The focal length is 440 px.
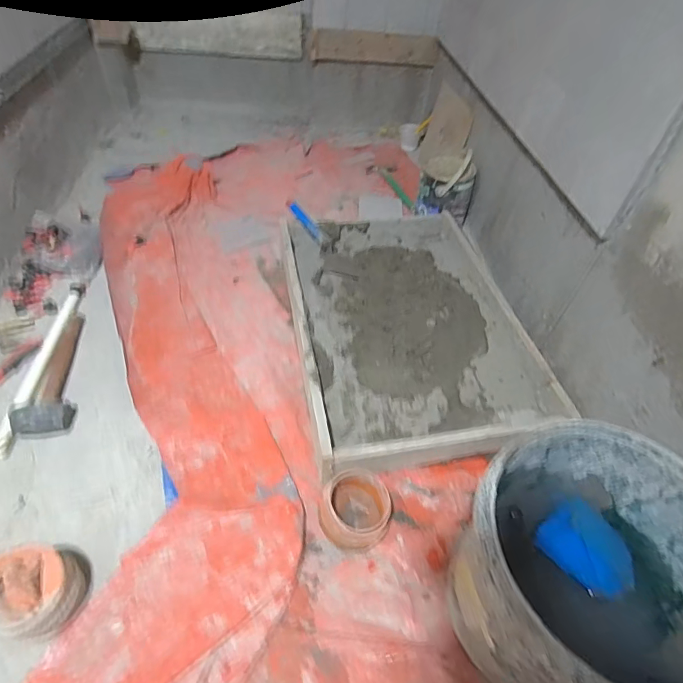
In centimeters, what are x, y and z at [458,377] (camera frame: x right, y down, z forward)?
(26.0, 7.9, 98.3)

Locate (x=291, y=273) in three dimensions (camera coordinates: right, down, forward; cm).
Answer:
(-12.5, -17.0, 111.2)

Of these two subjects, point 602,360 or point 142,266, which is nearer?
point 602,360

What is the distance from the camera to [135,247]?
4.207ft

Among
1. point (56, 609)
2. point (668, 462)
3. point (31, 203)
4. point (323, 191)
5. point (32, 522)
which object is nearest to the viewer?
point (668, 462)

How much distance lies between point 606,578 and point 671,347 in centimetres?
35.2

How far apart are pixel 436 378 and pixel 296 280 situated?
0.417 metres

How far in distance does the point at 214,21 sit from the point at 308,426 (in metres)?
1.636

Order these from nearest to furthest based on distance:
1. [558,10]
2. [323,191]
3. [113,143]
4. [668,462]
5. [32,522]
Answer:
1. [668,462]
2. [32,522]
3. [558,10]
4. [323,191]
5. [113,143]

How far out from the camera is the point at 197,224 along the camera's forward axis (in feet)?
4.487

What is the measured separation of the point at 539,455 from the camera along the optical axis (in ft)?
2.078

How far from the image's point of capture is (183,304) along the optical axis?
1.155 metres

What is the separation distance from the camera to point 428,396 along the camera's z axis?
932 mm

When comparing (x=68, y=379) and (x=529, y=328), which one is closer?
(x=68, y=379)

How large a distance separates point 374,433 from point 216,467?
31.7 centimetres

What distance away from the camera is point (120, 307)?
1.113m

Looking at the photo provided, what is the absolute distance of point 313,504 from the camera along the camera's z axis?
2.691 feet

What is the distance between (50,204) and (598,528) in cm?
154.9

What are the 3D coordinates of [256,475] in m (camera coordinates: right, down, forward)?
(-0.163, 0.258, 0.852)

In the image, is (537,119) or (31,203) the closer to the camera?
(537,119)

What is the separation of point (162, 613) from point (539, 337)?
91.4cm

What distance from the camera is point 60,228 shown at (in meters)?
1.192

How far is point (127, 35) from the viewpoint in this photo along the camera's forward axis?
62.53 inches
